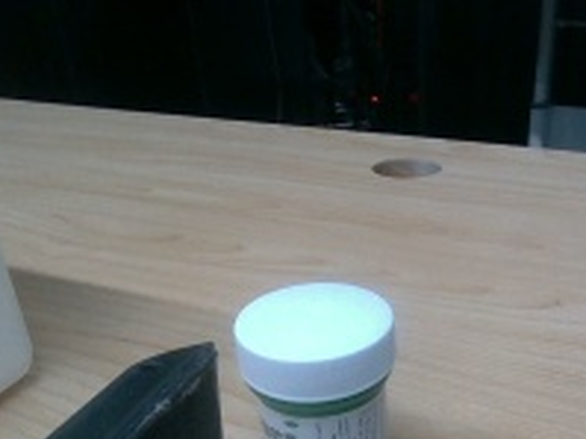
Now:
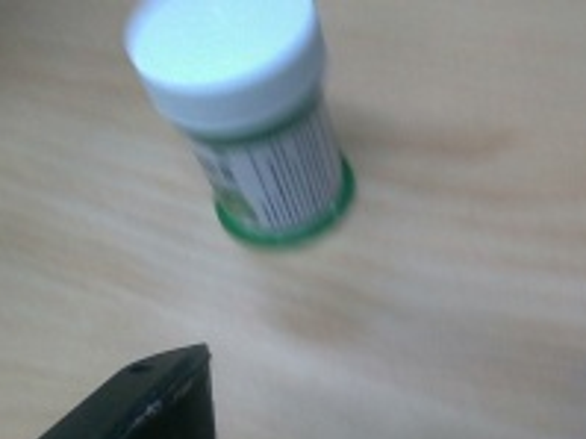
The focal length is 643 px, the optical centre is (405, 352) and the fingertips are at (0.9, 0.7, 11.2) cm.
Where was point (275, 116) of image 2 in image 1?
[346, 398]
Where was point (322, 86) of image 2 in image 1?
[389, 380]
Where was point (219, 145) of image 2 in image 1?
[291, 417]
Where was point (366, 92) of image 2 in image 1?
[413, 403]
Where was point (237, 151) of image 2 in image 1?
[306, 424]
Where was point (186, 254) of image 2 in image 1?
out of view
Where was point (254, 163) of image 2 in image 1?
[319, 437]
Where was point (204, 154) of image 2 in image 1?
[274, 424]
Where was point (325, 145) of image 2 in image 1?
[380, 434]
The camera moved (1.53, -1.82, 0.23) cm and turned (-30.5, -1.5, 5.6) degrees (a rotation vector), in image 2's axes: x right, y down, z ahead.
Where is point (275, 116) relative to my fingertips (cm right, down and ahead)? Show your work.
Same point in image 1: (346, 398)
Lens distortion: small
Without the rotation = (346, 398) rotated by (30.5, 1.5, -5.6) degrees = (345, 39)
Shift in y = 39 - 116 = -77 px
Pixels from centre = 39 - 352 = -313 px
Depth = (focal length × move down - pixels from centre × move ahead) / shift = (643 × (-1.82) - (-313) × 0.23) / (-77) = (-1170.26 - (-71.99)) / (-77) = -1098.27 / (-77) = 14.3 cm
Right of the camera = (x - centre x) × depth / focal length = (275 - 405) × 14.3 / 643 = -2.9 cm
Down from the camera = (y - centre y) × depth / focal length = (116 - 352) × 14.3 / 643 = -5.2 cm
Offset = (right, down, depth) - fingertips = (-2.9, -5.2, 14.3) - (0.9, 0.7, 11.2) = (-3.8, -5.9, 3.1) cm
Between the fingers? no
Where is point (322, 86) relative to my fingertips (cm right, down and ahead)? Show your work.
Same point in image 1: (389, 380)
Lens distortion: small
Without the rotation = (389, 380) rotated by (30.5, 1.5, -5.6) degrees = (390, 12)
Shift in y = 12 - 86 = -74 px
Pixels from centre = 12 - 352 = -340 px
Depth = (focal length × move down - pixels from centre × move ahead) / shift = (643 × (-1.82) - (-340) × 0.23) / (-74) = (-1170.26 - (-78.2)) / (-74) = -1092.06 / (-74) = 14.8 cm
Right of the camera = (x - centre x) × depth / focal length = (322 - 405) × 14.8 / 643 = -1.9 cm
Down from the camera = (y - centre y) × depth / focal length = (86 - 352) × 14.8 / 643 = -6.1 cm
Offset = (right, down, depth) - fingertips = (-1.9, -6.1, 14.8) - (0.9, 0.7, 11.2) = (-2.8, -6.8, 3.6) cm
Between the fingers? no
